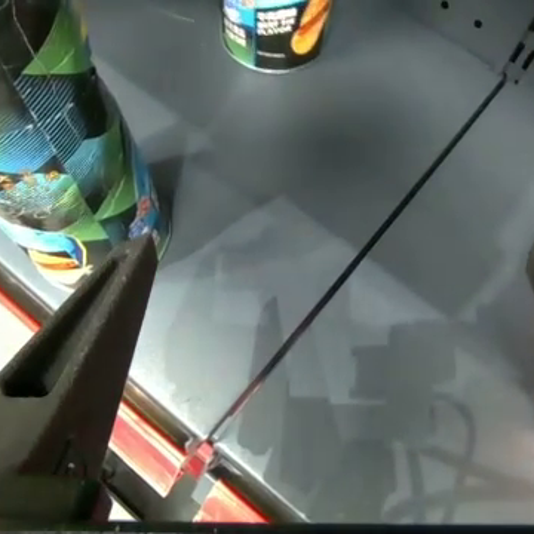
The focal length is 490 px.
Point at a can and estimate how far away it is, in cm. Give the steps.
Position in the image: (272, 28)
Edges: (223, 36), (322, 36)
Apparent span = 322 - 223 = 99 px
Physical span: about 5.8 cm
Distance from the camera = focal length * physical span / apparent span = 490 * 5.8 / 99 = 28.7 cm
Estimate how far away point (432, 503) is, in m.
0.204
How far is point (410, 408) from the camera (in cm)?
22.1
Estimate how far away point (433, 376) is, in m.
0.228
